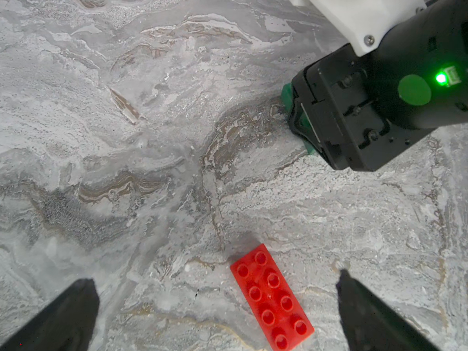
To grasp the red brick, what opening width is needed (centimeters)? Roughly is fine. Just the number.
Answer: 3
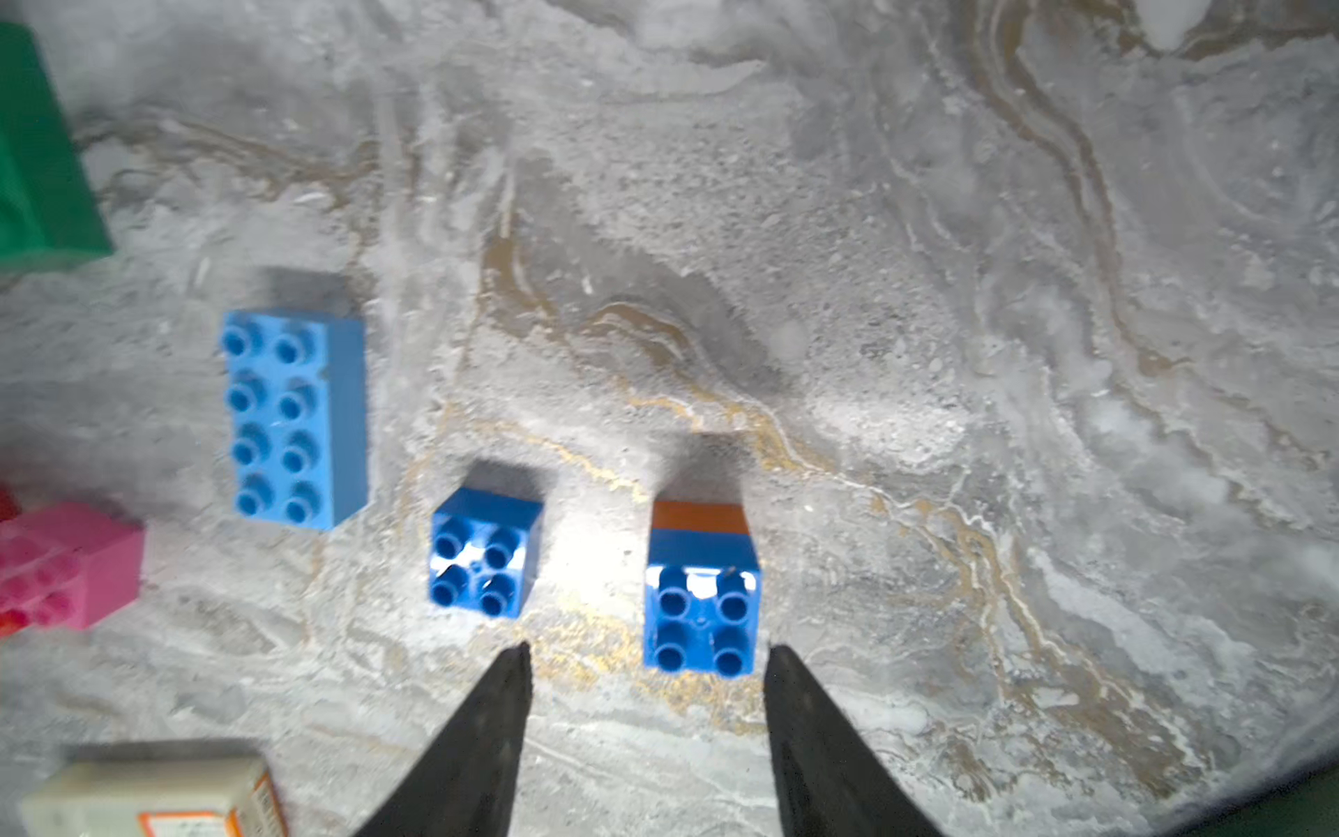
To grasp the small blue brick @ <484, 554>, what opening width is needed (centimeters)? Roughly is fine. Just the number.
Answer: 3
